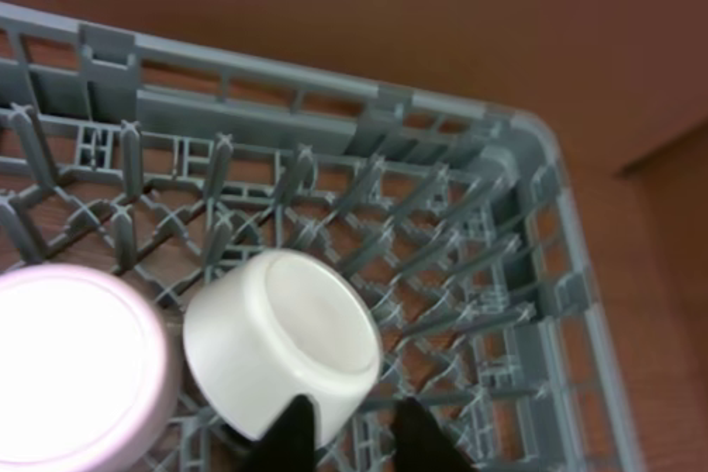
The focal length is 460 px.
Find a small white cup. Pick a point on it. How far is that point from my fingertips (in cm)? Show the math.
Where the fingertips would meet: at (351, 419), depth ≈ 9.5 cm
Small white cup: at (280, 333), depth ≈ 22.6 cm
Forward = object depth - fingertip depth = 22.6 - 9.5 = 13.1 cm
Right of the fingertips ≈ -3.5 cm
Down from the fingertips ≈ 0.5 cm
Distance = √(forward² + right² + down²) = √(13.1² + (-3.5)² + 0.5²) = 13.6 cm
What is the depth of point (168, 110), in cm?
31.3
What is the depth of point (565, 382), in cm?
33.9
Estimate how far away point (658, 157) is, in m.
0.56
